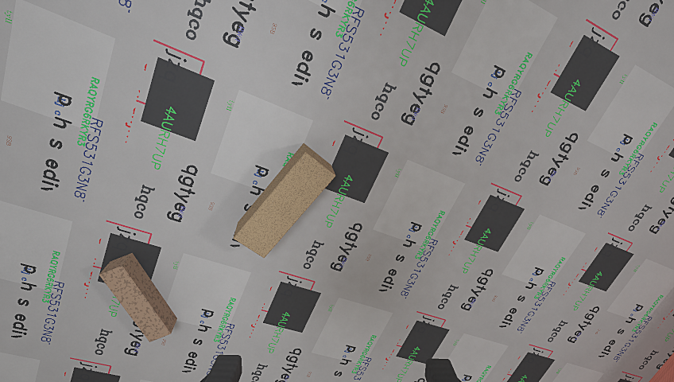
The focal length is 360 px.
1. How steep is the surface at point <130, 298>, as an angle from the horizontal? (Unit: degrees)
0
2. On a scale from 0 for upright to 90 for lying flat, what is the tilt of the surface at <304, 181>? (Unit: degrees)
90
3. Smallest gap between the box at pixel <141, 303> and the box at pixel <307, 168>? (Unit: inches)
4
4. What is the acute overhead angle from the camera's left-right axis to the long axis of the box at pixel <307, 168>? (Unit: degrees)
49
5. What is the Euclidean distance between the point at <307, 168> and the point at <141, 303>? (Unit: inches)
8
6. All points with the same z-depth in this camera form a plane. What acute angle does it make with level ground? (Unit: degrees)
22
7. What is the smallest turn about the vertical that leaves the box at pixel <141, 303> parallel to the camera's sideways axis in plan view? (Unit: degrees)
70
